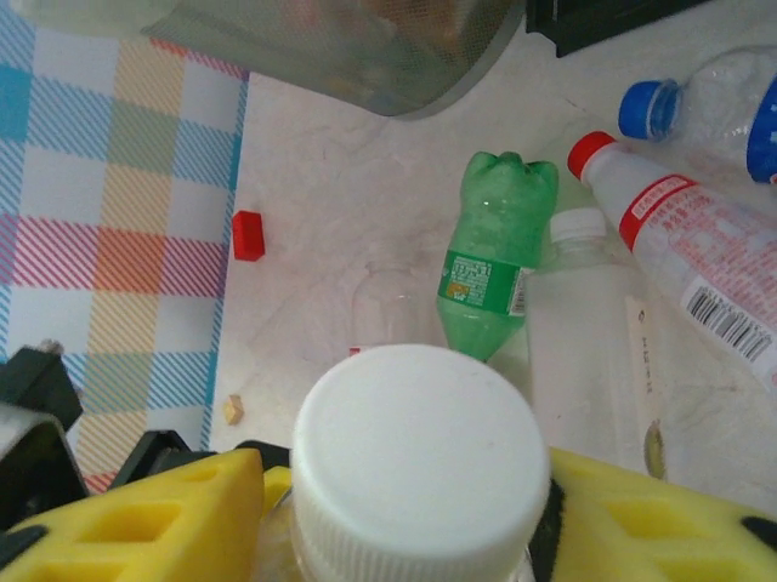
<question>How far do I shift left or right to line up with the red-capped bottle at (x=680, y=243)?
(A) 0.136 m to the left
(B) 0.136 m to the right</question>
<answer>B</answer>
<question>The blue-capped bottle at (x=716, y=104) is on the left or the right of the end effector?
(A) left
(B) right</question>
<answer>B</answer>
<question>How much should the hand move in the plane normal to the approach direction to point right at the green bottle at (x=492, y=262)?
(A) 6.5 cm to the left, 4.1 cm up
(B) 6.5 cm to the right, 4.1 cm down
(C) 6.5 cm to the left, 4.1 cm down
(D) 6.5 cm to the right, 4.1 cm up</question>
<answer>B</answer>
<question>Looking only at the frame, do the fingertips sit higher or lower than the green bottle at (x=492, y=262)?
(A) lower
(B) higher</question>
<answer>A</answer>
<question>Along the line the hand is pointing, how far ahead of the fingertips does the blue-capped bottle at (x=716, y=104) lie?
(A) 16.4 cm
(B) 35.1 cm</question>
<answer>A</answer>
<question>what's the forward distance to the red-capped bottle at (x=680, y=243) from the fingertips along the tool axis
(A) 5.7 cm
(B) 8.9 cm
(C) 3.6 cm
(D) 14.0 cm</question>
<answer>D</answer>
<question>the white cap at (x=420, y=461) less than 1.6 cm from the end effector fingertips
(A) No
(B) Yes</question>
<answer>A</answer>
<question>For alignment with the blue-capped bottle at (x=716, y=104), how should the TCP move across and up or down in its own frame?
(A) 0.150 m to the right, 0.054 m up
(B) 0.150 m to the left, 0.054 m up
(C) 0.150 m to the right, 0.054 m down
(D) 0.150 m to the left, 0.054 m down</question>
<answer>A</answer>
